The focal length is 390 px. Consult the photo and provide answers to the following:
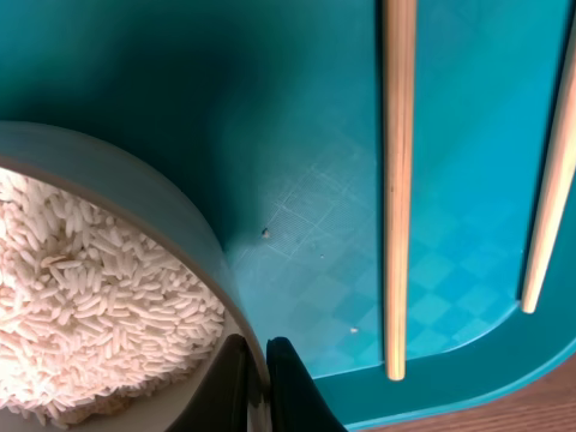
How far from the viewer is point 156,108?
0.09m

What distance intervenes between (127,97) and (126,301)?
0.05 m

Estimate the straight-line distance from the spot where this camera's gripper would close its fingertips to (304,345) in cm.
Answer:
5.1

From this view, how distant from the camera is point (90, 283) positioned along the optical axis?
95 millimetres

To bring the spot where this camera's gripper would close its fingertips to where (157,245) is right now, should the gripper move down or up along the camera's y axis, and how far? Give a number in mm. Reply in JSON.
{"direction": "up", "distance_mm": 27}

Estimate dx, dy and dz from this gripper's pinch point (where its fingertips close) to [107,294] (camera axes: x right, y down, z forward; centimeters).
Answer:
(-3.9, -1.4, 0.2)

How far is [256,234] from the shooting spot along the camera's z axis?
0.381ft

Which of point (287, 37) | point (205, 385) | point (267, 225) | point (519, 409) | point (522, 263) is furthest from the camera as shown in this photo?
point (519, 409)

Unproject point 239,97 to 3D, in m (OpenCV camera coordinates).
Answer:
(-0.012, -0.029, 0.096)

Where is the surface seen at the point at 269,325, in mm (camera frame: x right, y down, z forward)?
(-7, 38, 135)

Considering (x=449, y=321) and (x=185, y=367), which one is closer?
(x=185, y=367)

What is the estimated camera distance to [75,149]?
80mm

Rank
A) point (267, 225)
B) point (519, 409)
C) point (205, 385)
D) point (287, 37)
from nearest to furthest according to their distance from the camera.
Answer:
point (205, 385) < point (287, 37) < point (267, 225) < point (519, 409)

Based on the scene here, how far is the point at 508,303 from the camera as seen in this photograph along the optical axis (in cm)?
14.6

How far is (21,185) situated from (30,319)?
0.04 metres

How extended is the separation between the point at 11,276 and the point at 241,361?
0.06m

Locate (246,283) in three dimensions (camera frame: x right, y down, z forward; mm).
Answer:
(-13, 22, 125)

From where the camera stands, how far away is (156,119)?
0.10m

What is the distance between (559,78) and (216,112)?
8.9cm

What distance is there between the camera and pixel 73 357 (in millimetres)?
102

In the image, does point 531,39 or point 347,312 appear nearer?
point 531,39

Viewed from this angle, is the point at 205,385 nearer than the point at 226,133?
Yes

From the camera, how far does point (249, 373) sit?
81mm

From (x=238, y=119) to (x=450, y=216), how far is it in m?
0.07

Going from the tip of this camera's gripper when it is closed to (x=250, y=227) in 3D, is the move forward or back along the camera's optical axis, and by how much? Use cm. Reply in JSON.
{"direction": "forward", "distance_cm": 2.0}

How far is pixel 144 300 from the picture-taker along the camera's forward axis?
0.10m

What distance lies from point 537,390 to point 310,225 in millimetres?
141
